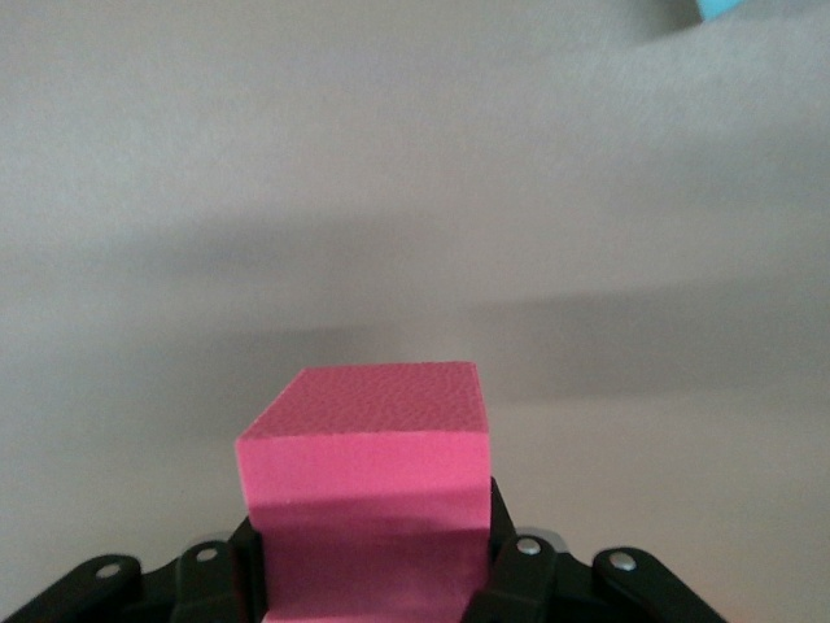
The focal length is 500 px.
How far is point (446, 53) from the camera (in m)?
0.243
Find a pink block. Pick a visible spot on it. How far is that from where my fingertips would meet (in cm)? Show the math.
Where the fingertips would meet: at (385, 496), depth ≈ 16.4 cm
Pink block: at (365, 464), depth ≈ 10.9 cm
Ahead = object depth − fingertip depth = 10.9 − 16.4 = -5.5 cm
Right of the fingertips ≈ -0.1 cm
Down from the fingertips ≈ -2.7 cm
Straight-line distance = √(ahead² + right² + down²) = √((-5.5)² + (-0.1)² + (-2.7)²) = 6.1 cm
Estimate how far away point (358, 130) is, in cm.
25.7
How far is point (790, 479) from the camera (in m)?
0.297
